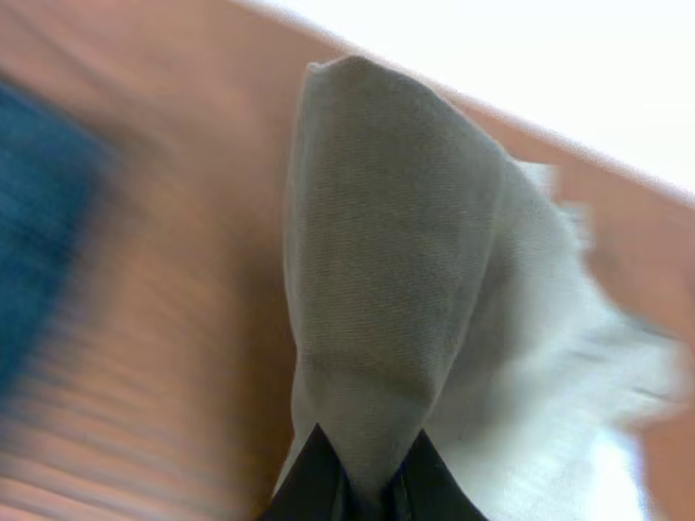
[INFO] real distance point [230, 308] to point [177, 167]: 9.0 cm
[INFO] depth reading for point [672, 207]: 37.6 cm
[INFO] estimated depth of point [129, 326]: 24.4 cm
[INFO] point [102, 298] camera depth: 24.4 cm
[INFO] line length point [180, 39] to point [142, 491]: 26.3 cm
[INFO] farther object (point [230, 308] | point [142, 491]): point [230, 308]
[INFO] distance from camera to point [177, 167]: 27.8 cm
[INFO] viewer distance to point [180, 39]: 30.5 cm
